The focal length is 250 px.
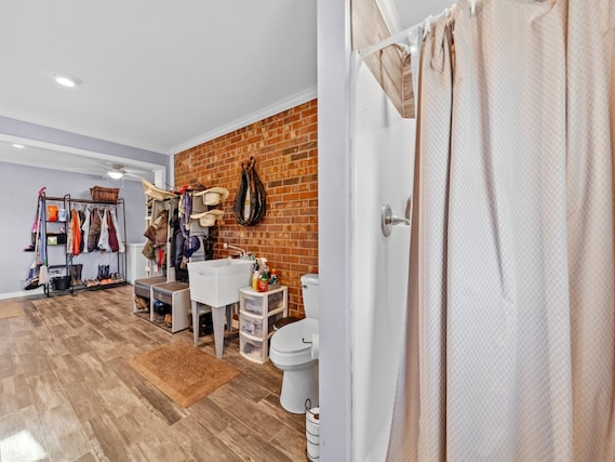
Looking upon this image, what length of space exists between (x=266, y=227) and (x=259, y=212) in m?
0.17

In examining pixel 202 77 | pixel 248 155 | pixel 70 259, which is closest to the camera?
pixel 202 77

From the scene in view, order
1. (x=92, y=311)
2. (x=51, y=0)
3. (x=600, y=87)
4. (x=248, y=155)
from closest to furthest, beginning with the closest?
(x=600, y=87) < (x=51, y=0) < (x=248, y=155) < (x=92, y=311)

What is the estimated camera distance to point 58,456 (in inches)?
48.9

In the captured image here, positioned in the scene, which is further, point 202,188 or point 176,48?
point 202,188

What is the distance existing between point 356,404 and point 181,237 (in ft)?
8.46

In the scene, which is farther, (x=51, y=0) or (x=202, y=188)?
(x=202, y=188)

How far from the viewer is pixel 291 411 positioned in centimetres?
161

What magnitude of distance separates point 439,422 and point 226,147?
3.00 metres

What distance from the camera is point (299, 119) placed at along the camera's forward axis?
2330mm

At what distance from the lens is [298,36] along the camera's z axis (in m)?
1.58

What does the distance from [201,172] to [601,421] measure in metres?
3.56

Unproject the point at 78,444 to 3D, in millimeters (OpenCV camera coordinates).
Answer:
(-1227, 1136, 1312)

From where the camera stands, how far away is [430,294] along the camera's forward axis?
2.58 feet

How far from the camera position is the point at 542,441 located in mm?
695

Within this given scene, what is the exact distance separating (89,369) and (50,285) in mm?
3253

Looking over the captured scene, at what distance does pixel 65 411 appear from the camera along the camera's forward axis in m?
1.53

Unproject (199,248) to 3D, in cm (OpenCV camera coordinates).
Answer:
(-124, 20, 286)

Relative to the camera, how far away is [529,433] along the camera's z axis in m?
0.71

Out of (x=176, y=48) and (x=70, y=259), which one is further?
(x=70, y=259)

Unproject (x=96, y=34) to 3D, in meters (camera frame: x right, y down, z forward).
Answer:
(-1.29, -1.20, 1.50)

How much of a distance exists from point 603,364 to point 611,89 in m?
0.69

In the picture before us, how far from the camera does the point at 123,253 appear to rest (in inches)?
199
